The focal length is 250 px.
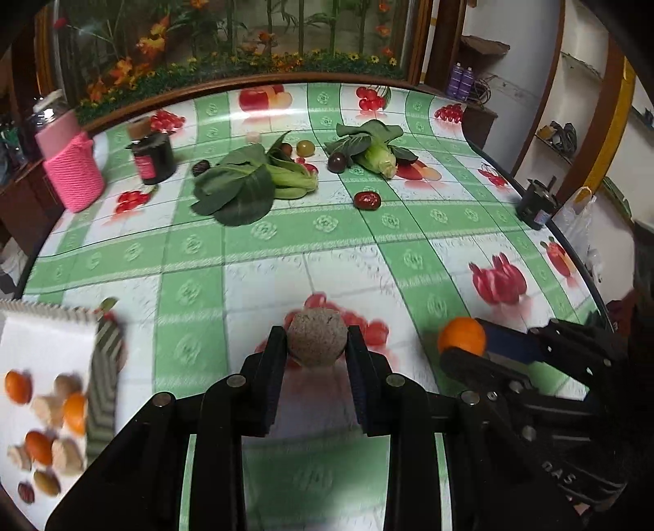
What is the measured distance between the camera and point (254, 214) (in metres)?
0.233

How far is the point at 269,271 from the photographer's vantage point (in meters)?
0.198

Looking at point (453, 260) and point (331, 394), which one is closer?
point (331, 394)

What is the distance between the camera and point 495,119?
1056 mm

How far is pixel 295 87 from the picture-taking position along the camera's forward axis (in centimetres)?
34.4

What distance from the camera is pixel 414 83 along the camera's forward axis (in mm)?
976

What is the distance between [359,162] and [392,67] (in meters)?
1.121

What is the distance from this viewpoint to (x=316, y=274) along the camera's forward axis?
0.199 m

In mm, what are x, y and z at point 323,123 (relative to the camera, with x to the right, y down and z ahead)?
(14, -245, 380)

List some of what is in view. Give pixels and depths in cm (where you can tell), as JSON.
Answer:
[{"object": "black jar", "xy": [153, 157], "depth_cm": 24.6}, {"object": "green fruit", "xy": [305, 147], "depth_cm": 30.5}, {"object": "white box", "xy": [45, 392]}, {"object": "dark red fruit", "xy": [367, 199], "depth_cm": 24.0}, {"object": "dark plum", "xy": [337, 161], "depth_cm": 28.4}, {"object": "pink knitted container", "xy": [74, 172]}]

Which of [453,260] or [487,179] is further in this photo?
[487,179]

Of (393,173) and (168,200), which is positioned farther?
(393,173)

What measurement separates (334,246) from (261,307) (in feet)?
0.270

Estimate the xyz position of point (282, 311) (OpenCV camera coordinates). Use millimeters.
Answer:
(-23, 31, 177)

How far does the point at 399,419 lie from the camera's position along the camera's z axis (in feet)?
0.197

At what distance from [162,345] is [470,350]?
0.655 feet

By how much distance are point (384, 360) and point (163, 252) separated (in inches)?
8.13

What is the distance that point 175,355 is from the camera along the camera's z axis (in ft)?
0.488
